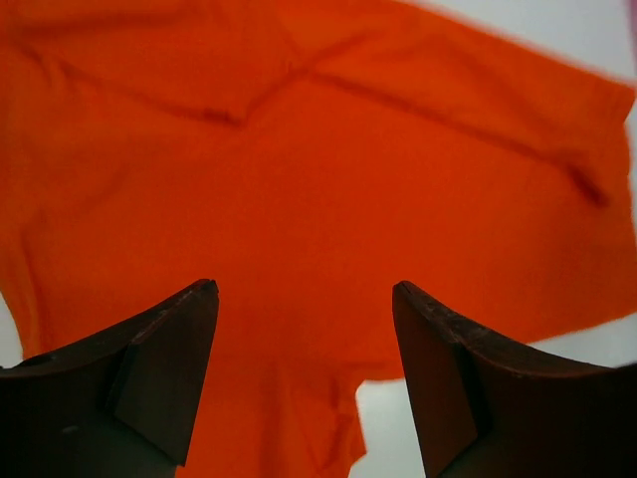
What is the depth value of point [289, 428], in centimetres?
29.4 centimetres
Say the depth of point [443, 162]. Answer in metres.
0.351 metres
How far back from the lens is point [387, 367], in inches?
12.8 inches
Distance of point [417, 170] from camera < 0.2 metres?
no
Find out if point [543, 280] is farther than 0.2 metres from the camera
yes
